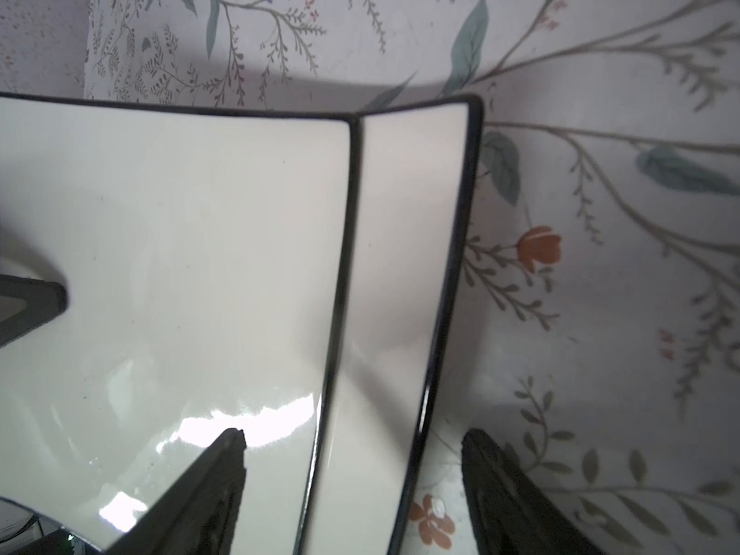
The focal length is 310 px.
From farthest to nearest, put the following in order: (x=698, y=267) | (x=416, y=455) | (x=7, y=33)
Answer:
(x=7, y=33)
(x=416, y=455)
(x=698, y=267)

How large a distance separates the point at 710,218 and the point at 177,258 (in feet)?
0.620

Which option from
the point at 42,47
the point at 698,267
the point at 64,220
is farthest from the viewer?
the point at 42,47

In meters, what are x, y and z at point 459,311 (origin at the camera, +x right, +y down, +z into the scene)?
(0.030, 0.011, 0.107)

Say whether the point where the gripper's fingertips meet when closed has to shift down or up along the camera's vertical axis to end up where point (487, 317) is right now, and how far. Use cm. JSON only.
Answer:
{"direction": "up", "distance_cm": 3.6}

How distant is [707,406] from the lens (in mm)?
75

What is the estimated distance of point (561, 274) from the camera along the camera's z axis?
90mm

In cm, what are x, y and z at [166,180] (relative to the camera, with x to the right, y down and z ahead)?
(-10.0, -4.5, 14.6)

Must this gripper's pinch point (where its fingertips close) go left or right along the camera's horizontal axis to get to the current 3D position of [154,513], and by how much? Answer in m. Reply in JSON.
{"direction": "left", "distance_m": 0.038}

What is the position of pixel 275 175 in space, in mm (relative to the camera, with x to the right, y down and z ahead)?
(-38, -39, 123)

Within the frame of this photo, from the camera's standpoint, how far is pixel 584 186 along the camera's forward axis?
87 millimetres

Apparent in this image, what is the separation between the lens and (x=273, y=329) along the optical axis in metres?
0.133

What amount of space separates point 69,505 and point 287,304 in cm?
20.9

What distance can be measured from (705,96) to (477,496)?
10.6 centimetres

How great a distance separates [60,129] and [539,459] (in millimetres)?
263

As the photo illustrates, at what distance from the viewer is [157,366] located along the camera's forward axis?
0.162 meters

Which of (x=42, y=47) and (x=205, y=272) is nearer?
(x=205, y=272)

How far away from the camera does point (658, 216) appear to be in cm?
7.9

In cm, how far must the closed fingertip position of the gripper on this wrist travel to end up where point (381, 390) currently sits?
1.9

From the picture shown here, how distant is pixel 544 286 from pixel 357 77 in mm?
107

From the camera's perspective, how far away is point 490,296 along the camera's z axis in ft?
0.332

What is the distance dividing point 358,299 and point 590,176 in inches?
2.98

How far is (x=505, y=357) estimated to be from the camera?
9.9 centimetres

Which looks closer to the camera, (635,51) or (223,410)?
(635,51)

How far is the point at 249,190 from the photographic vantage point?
12.9 centimetres

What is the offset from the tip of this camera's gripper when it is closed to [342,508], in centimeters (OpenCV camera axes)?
(-0.4, 3.1, 2.1)

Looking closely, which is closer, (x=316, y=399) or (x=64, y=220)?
(x=316, y=399)
